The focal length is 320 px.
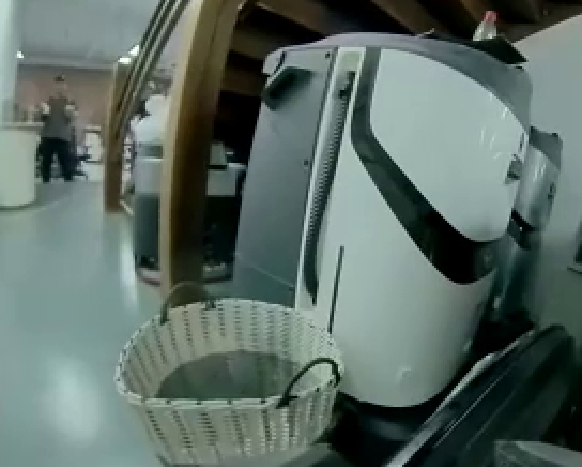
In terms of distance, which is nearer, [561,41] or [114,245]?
[561,41]

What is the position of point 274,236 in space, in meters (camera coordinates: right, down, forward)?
(-0.040, 0.008, 0.833)

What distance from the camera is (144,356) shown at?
630 mm

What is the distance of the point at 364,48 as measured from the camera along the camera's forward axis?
0.643 metres

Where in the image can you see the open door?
(446, 448)

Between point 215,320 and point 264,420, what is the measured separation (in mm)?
365

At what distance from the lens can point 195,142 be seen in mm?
1327

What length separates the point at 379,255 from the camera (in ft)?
2.066

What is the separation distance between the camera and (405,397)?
65.4cm

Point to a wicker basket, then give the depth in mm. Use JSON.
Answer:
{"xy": [227, 380], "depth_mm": 778}

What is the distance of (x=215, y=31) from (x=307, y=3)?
41.5 cm

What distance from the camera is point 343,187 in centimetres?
67.5

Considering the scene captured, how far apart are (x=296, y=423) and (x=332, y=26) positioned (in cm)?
158.7

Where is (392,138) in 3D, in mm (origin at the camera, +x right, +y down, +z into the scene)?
(186, -190, 608)

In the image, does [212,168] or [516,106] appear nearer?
[516,106]

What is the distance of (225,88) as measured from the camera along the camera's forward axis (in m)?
1.656

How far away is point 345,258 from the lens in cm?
67.8

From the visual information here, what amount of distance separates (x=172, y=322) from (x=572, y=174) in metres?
1.812

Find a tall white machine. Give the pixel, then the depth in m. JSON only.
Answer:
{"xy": [401, 213], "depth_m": 0.599}

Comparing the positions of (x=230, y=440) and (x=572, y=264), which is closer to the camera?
(x=572, y=264)
